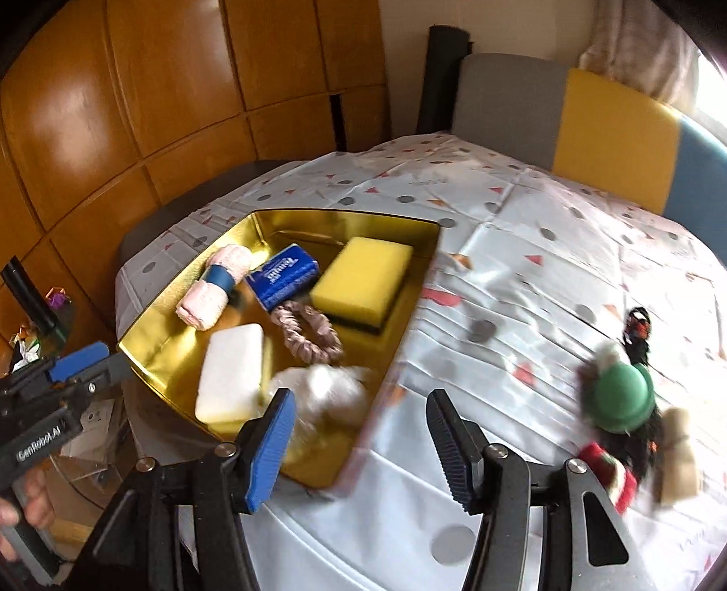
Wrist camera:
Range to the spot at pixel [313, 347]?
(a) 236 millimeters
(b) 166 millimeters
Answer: a
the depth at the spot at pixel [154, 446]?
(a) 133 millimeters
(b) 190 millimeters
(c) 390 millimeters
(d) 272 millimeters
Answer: b
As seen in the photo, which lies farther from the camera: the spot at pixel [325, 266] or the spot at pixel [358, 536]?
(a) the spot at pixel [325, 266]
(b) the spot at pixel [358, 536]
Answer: a
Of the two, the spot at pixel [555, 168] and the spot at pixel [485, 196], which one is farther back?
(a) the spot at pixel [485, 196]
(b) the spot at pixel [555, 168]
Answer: b
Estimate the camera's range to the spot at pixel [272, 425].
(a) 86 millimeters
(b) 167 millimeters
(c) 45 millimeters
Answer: a
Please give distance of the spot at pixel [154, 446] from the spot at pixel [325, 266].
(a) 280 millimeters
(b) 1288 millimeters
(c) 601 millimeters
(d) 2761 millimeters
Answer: a
